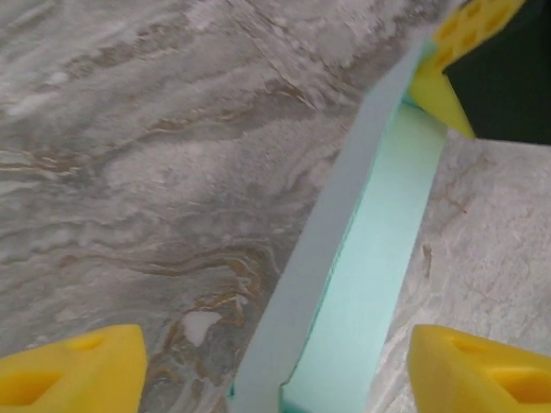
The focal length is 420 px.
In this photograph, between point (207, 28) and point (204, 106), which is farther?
point (207, 28)

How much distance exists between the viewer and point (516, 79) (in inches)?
5.71

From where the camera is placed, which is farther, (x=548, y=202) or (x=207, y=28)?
(x=207, y=28)

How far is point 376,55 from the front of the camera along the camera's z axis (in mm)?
373

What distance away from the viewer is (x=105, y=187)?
0.926ft

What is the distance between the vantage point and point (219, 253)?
10.40 inches

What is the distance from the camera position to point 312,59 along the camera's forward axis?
0.36m

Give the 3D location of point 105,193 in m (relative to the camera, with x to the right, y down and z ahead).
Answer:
(-0.115, -0.009, 0.280)

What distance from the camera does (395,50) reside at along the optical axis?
378mm

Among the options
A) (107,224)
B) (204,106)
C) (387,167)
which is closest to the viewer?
(387,167)

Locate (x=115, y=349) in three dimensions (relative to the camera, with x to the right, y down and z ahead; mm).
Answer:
(-30, 27, 78)

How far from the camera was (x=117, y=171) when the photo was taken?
29.0 cm

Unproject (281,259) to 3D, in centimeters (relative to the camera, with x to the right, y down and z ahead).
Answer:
(0.4, 3.3, 26.5)

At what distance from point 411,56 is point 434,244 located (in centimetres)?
14.3

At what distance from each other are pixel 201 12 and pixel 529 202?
0.32 meters

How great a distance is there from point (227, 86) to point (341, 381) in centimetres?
26.5

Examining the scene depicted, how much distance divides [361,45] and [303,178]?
163 mm

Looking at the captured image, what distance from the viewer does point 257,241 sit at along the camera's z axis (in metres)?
0.27

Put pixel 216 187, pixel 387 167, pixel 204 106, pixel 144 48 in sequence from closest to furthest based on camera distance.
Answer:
pixel 387 167 < pixel 216 187 < pixel 204 106 < pixel 144 48

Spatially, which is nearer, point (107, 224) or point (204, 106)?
point (107, 224)

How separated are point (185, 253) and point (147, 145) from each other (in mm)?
92

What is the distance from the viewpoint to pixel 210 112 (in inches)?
12.74

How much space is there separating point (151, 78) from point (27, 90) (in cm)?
9.7
